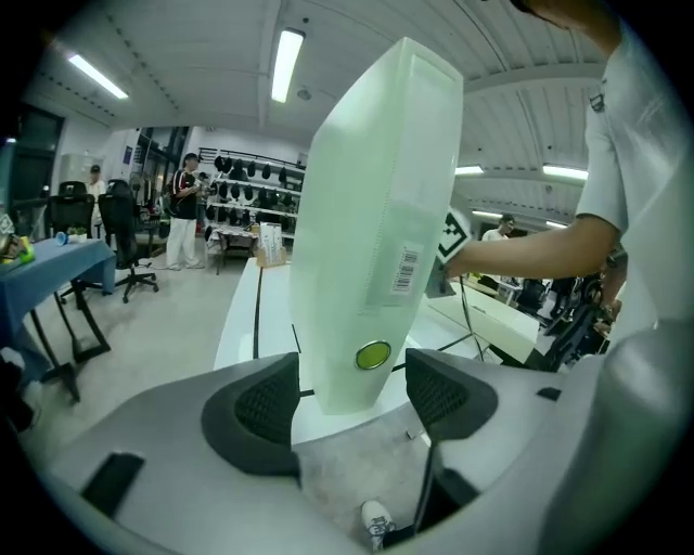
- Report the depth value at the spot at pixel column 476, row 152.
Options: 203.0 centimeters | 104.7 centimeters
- 203.0 centimeters
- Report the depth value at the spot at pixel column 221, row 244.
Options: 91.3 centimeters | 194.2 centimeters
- 194.2 centimeters
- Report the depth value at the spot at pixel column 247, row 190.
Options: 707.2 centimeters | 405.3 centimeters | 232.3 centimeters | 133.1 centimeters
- 232.3 centimeters
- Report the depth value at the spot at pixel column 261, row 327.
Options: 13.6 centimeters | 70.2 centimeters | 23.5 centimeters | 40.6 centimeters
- 23.5 centimeters
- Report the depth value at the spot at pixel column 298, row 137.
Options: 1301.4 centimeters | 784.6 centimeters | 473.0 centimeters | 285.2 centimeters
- 285.2 centimeters
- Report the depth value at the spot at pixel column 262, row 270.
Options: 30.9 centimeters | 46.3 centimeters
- 46.3 centimeters
